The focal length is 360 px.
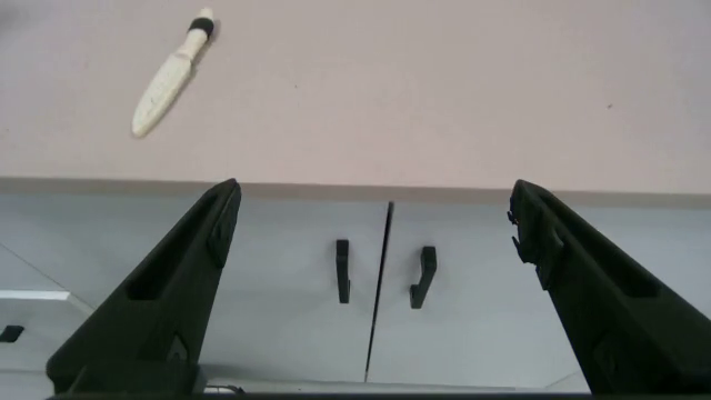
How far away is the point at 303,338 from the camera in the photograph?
0.548m

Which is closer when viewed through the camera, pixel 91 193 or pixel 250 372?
pixel 91 193

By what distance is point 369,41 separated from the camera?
0.333 meters

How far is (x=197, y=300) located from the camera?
88mm

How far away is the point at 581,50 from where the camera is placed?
13.12 inches

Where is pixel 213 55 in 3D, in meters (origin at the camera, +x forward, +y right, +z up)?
(0.318, -0.123, 0.127)

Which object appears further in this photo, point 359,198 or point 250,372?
point 250,372

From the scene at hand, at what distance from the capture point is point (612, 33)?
0.350 meters

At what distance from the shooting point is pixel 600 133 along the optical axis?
0.907ft

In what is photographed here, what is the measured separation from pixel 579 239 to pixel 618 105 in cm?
26.8

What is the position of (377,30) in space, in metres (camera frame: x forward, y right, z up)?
(0.345, 0.022, 0.161)

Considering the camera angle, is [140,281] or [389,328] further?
[389,328]

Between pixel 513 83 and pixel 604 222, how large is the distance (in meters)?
0.136

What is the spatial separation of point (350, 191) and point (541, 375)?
0.558m

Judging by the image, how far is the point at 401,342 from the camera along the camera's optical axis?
0.536 meters

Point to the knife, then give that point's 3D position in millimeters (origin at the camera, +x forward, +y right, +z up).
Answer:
(172, 88), at (288, -144, 88)

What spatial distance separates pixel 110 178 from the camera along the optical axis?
0.840 ft

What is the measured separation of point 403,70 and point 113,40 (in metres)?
0.262
